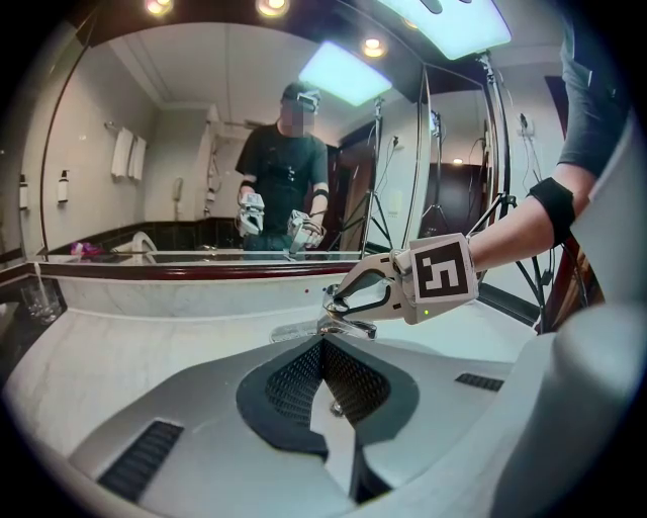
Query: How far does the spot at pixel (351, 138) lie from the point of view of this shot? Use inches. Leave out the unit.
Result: 57.1
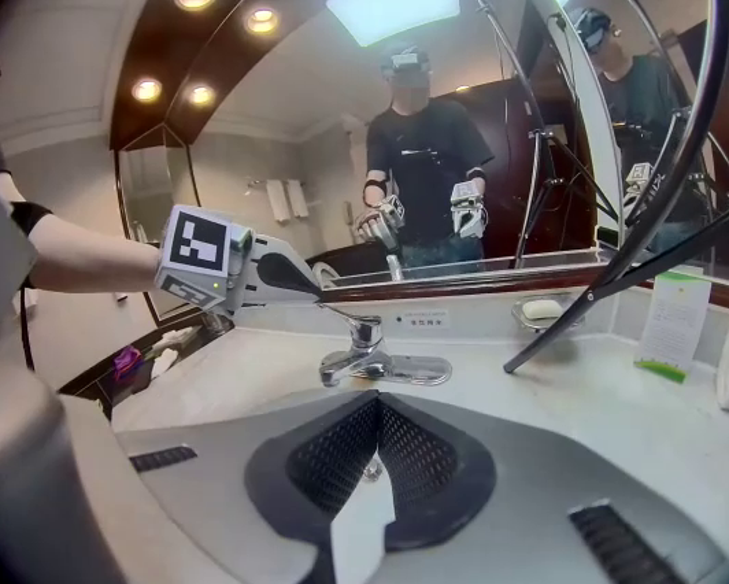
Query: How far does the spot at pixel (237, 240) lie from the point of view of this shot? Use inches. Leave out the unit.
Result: 8.0
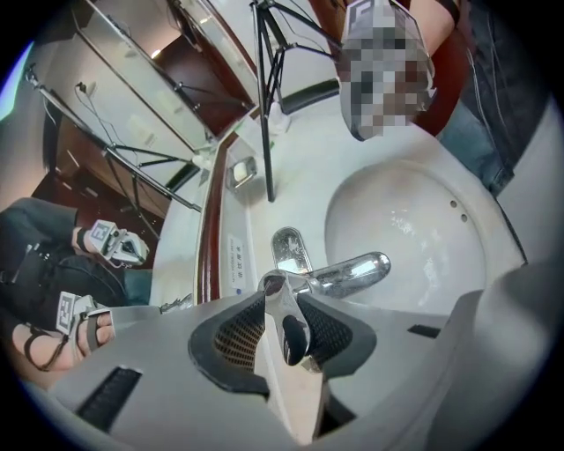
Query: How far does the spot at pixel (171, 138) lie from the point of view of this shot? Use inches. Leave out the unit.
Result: 19.0
